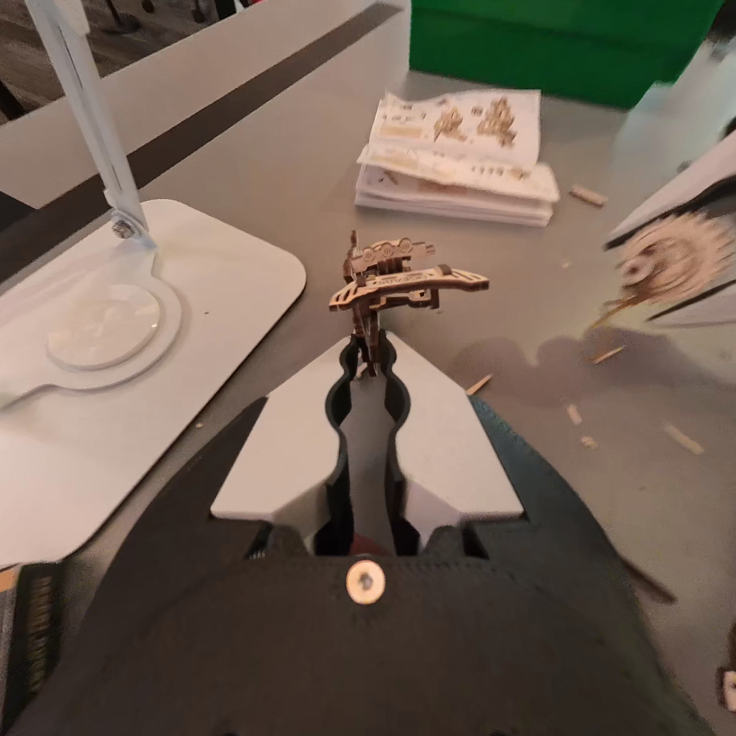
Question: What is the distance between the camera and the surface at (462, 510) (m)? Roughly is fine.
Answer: 0.06 metres

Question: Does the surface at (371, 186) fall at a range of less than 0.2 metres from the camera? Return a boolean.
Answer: False

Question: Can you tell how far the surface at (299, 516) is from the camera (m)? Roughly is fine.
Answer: 0.07 metres

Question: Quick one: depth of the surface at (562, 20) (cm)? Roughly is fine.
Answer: 31 centimetres

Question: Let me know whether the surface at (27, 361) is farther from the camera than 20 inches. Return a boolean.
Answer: False

